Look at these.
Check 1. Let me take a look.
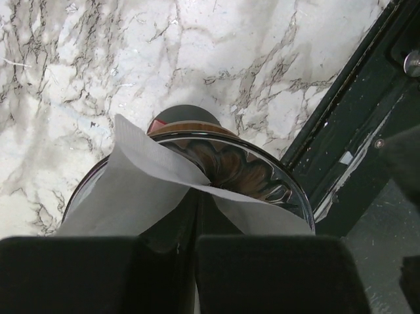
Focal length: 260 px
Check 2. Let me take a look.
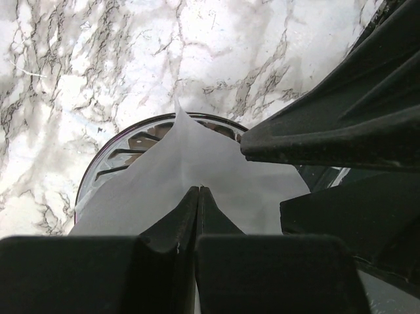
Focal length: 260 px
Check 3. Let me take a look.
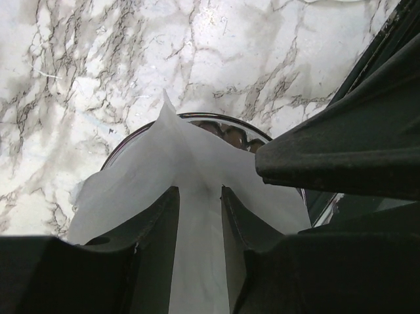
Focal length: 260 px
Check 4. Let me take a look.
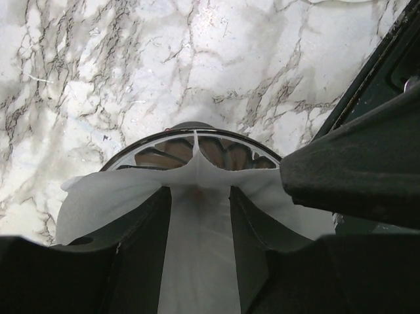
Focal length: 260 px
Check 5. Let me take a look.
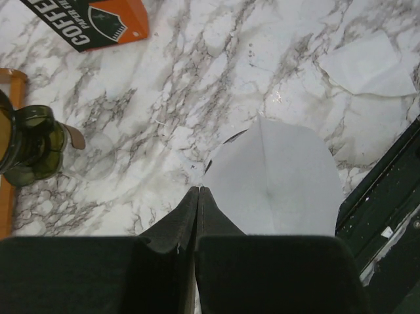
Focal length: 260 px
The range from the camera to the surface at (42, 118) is twenty-seven centimetres.
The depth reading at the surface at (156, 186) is forty-two centimetres.
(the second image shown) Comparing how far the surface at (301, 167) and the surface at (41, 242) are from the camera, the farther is the surface at (301, 167).
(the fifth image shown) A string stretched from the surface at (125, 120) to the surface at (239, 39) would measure twenty-four centimetres.
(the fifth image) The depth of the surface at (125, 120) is forty-four centimetres.
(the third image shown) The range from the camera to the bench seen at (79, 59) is thirty centimetres.
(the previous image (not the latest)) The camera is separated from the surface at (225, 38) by twenty-eight centimetres.
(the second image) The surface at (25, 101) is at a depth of twenty-nine centimetres.
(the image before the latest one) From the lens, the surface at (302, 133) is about thirty-one centimetres away.
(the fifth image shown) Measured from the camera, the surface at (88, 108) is forty-five centimetres away.
